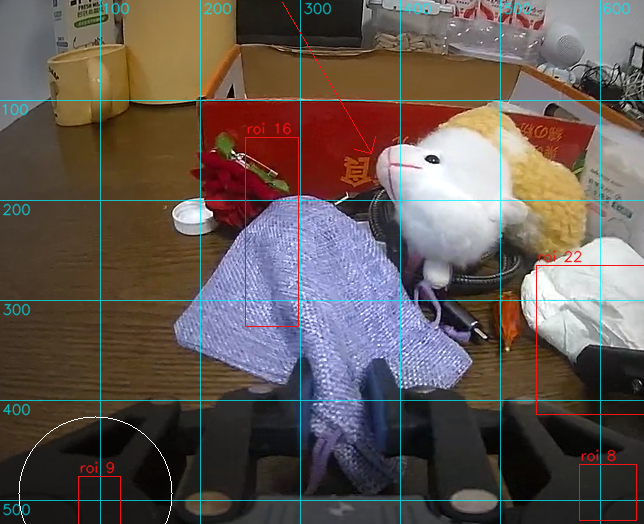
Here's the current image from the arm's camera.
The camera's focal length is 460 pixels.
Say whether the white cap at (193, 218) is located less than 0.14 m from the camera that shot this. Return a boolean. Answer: false
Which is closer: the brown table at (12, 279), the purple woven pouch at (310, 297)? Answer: the purple woven pouch
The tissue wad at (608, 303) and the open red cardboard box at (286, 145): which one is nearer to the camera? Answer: the tissue wad
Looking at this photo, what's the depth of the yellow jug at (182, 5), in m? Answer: 0.42 m
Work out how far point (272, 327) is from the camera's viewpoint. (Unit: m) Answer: 0.17 m
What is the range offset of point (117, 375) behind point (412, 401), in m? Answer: 0.07 m
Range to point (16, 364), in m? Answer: 0.17 m
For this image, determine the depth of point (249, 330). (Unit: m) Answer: 0.18 m
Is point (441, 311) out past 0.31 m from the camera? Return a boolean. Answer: false
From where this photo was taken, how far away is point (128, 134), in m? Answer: 0.41 m
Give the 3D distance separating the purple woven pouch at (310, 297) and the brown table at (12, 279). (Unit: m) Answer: 0.19 m
